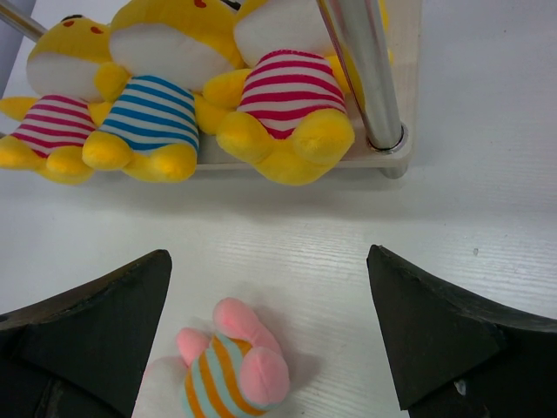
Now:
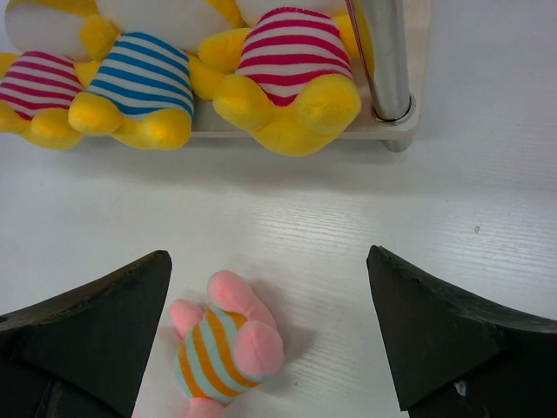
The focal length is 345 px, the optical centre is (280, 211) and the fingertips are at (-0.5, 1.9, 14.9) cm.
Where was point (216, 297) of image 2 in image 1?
[221, 325]
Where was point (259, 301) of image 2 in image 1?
[264, 328]
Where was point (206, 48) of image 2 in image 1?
[210, 88]
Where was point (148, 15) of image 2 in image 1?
[157, 60]
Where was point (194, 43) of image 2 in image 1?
[199, 83]
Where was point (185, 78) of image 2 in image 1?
[191, 116]
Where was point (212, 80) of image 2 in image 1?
[216, 117]
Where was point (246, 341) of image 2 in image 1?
[252, 368]
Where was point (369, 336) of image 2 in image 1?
[375, 362]
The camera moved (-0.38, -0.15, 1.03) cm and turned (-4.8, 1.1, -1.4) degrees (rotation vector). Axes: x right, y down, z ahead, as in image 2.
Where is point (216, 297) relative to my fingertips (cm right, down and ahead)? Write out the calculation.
Match in image 1: (221, 325)
Lens distortion: small
Without the rotation = (221, 325) rotated by (4.8, -1.1, 1.4) degrees = (213, 293)
Disparity in y = 293 − 297 = -4 px, too small to triangulate
Depth by eye ≈ 28.4 cm
Right of the camera = (x − centre x) × depth ÷ focal length = (216 − 280) × 28.4 ÷ 345 = -5.3 cm
Down from the camera = (y − centre y) × depth ÷ focal length = (297 − 211) × 28.4 ÷ 345 = 7.1 cm
From the fingertips = (right, down, depth) − fingertips = (-5.3, 7.1, 28.4) − (-0.5, 1.9, 14.9) = (-4.8, 5.2, 13.5) cm
Between the fingers? no
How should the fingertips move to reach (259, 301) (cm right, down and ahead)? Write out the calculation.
Match in image 1: (264, 328)
Lens distortion: small
Without the rotation = (264, 328) rotated by (4.8, -1.1, 1.4) degrees = (255, 296)
Disparity in y = 296 − 301 = -5 px, too small to triangulate
Depth by eye ≈ 29.9 cm
Right of the camera = (x − centre x) × depth ÷ focal length = (259 − 280) × 29.9 ÷ 345 = -1.8 cm
Down from the camera = (y − centre y) × depth ÷ focal length = (301 − 211) × 29.9 ÷ 345 = 7.8 cm
From the fingertips = (right, down, depth) − fingertips = (-1.8, 7.8, 29.9) − (-0.5, 1.9, 14.9) = (-1.3, 5.9, 15.0) cm
Between the fingers? no
